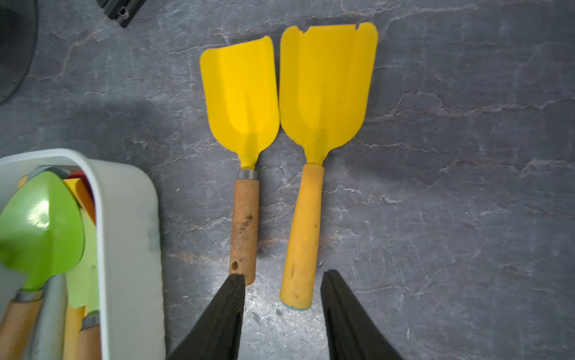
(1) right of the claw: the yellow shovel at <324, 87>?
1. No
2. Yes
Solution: 2
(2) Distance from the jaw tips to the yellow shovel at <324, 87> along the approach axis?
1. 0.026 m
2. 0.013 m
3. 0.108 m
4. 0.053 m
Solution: 3
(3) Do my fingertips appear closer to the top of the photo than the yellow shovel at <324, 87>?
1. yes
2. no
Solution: 2
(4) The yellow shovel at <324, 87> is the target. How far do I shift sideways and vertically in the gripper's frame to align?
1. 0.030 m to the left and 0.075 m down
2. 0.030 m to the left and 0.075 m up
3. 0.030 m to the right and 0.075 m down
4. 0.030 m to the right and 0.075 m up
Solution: 4
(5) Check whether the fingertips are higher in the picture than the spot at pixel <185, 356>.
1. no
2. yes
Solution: 2
